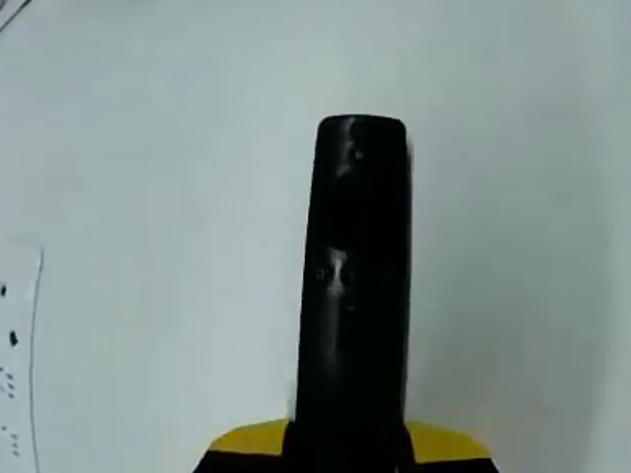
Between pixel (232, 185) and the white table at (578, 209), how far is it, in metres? 0.179 metres
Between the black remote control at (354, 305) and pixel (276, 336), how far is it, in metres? 0.047 metres
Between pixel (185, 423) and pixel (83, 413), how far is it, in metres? 0.073 metres
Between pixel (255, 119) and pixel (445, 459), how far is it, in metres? 0.170 metres
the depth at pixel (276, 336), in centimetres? 14.6 centimetres
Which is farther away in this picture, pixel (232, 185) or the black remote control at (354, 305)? pixel (232, 185)
